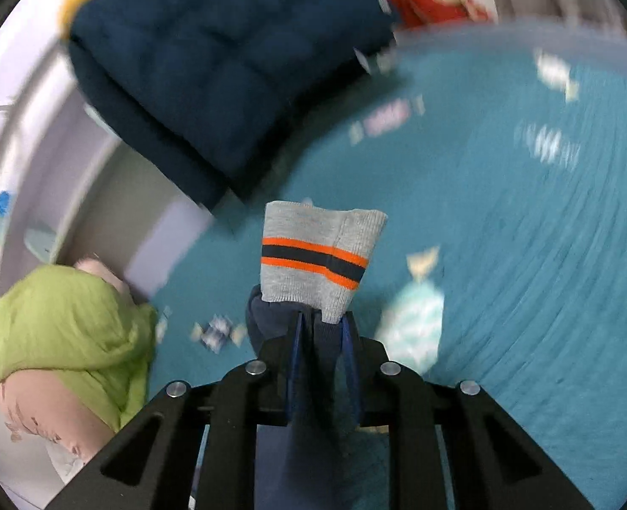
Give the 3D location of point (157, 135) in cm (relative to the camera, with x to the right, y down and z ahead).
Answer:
(-25.7, -19.6, 34.3)

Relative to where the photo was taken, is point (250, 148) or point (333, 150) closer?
point (250, 148)

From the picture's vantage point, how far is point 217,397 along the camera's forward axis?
61 millimetres

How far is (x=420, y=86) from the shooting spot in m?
0.440

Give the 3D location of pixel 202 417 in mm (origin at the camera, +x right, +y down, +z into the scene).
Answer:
(-33, 48, 62)

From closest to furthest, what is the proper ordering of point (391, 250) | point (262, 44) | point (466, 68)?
point (391, 250)
point (262, 44)
point (466, 68)

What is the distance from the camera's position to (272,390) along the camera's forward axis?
7.0 cm

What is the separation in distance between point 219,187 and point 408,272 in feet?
1.163

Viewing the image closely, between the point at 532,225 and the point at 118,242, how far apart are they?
968 mm

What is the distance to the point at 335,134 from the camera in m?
0.551

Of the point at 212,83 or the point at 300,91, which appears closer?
the point at 212,83

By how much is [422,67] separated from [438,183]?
43.2 cm

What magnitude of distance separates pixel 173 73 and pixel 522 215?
490 mm

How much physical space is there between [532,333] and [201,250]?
0.762 meters

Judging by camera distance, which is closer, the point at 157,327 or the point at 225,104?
the point at 225,104

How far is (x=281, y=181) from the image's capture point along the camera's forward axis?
0.584 metres

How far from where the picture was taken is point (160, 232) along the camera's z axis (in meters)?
0.725

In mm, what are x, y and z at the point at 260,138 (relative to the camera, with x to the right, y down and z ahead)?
(-89, -195, 407)

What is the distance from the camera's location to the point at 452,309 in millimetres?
204

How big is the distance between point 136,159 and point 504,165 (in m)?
0.829

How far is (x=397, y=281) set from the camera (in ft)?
0.849

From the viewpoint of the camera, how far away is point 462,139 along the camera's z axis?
0.295 m

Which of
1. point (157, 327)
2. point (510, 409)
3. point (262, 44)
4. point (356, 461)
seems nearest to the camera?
point (510, 409)
